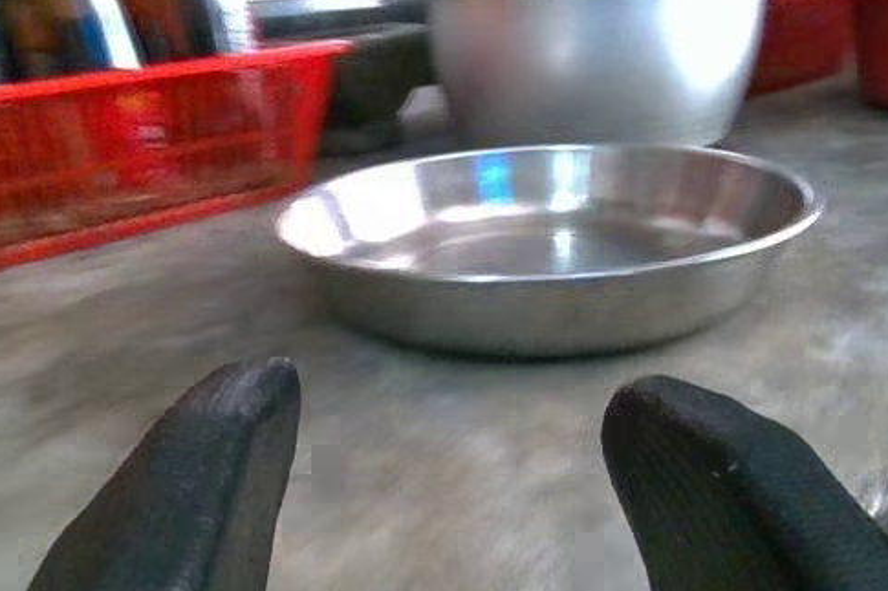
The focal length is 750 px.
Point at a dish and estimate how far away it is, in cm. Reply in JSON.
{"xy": [544, 246], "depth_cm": 30.4}
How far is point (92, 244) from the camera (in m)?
0.389
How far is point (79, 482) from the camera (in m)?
0.187
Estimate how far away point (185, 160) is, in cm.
40.3
